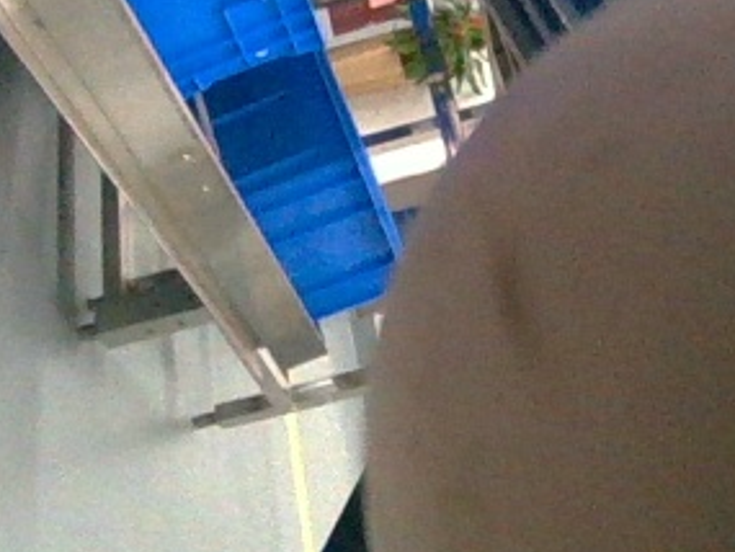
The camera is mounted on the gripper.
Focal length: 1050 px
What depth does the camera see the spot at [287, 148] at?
About 118.2 centimetres from the camera.
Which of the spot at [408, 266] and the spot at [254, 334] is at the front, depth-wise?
The spot at [408, 266] is nearer.
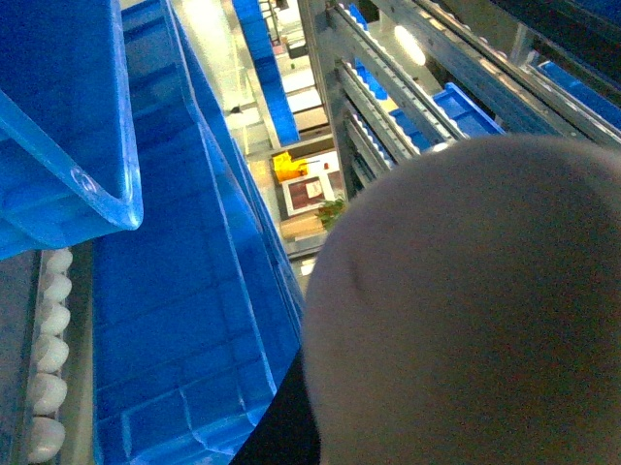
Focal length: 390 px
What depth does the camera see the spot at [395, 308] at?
About 6.8 centimetres from the camera.
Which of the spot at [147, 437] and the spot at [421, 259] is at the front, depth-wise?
The spot at [421, 259] is nearer.
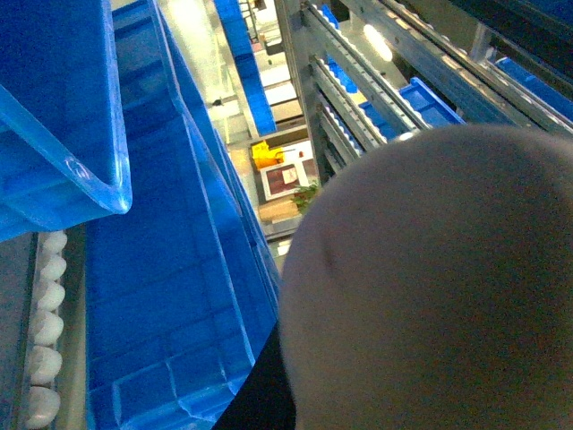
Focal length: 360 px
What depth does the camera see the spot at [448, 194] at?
About 7.0 centimetres from the camera.
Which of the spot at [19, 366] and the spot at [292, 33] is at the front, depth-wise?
The spot at [19, 366] is nearer.
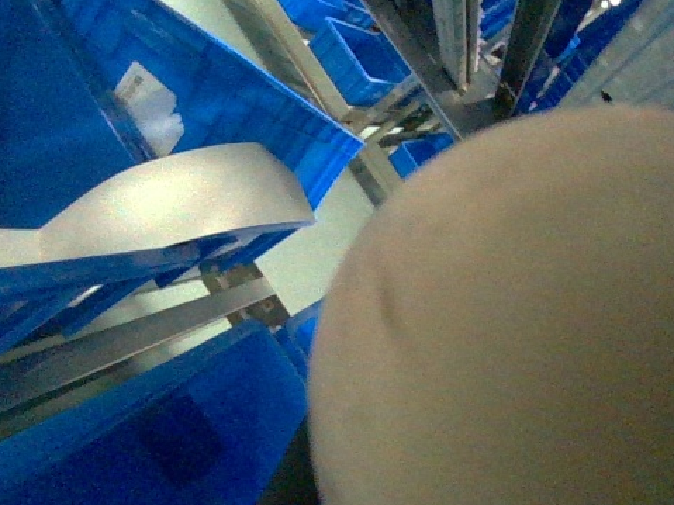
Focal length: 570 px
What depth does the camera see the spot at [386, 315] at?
About 7.4 centimetres from the camera.
